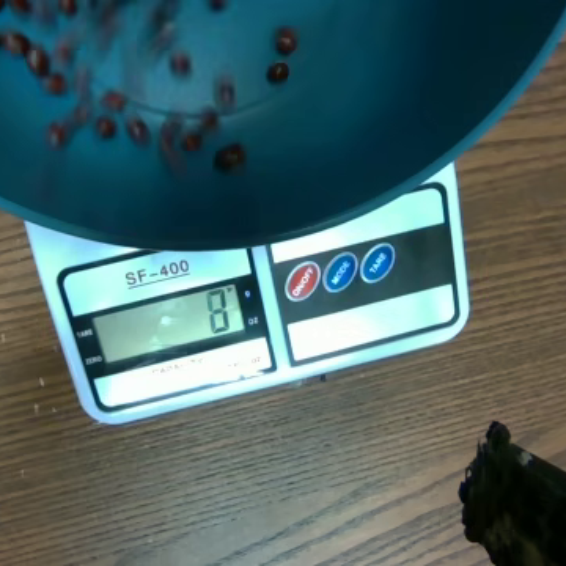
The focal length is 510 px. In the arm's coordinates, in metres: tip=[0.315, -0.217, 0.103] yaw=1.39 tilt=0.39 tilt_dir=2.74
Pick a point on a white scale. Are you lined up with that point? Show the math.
White scale: at (194, 327)
Where the gripper would land: (213, 356)
Offset right in the image ~ -0.007 m
Offset up in the image ~ 0.011 m
Image right, in the arm's axes = (cos(yaw), sin(yaw)) = (cos(1.39), sin(1.39)) = (0.180, 0.984)
Image up, in the arm's axes = (-sin(yaw), cos(yaw)) = (-0.984, 0.180)
Move = offset right * image right + offset up * image up = -0.007 * (0.180, 0.984) + 0.011 * (-0.984, 0.180) = (-0.012, -0.005) m
Target = tip + move = (0.315, -0.217) + (-0.012, -0.005) = (0.303, -0.222) m
Length of the move = sqrt((-0.012)**2 + (-0.005)**2) = 0.013 m
Lined up (within 0.02 m)? 0.013 < 0.02, so yes
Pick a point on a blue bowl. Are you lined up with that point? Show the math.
Blue bowl: at (414, 69)
Where the gripper would land: (213, 356)
Offset right in the image ~ 0.054 m
Offset up in the image ~ 0.091 m
Image right, in the arm's axes = (cos(yaw), sin(yaw)) = (cos(1.39), sin(1.39)) = (0.180, 0.984)
Image up, in the arm's axes = (-sin(yaw), cos(yaw)) = (-0.984, 0.180)
Move = offset right * image right + offset up * image up = 0.054 * (0.180, 0.984) + 0.091 * (-0.984, 0.180) = (-0.080, 0.070) m
Target = tip + move = (0.315, -0.217) + (-0.080, 0.070) = (0.235, -0.147) m
Length of the move = sqrt((-0.080)**2 + 0.070**2) = 0.106 m
Lined up (within 0.02 m)? 0.106 >= 0.02, so no
